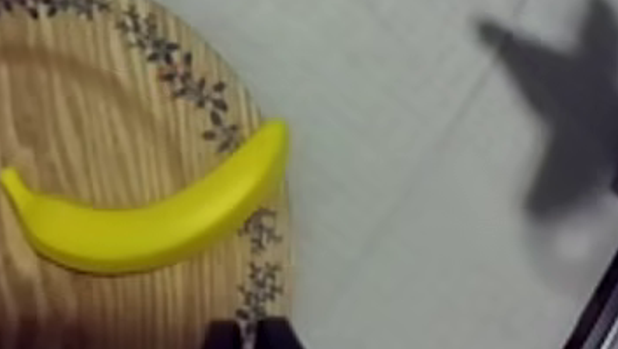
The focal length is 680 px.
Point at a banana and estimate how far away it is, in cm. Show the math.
Location: (140, 237)
Opposite edges: (23, 229), (280, 183)
Size in the image = √((280 − 23)² + (229 − 183)²) = 261 px
Physical size ≈ 13.8 cm
Depth = focal length × physical size / size in the image = 680 × 13.8 / 261 = 36.0 cm
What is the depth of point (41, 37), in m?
0.37
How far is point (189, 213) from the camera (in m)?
0.34
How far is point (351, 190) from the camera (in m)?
0.39
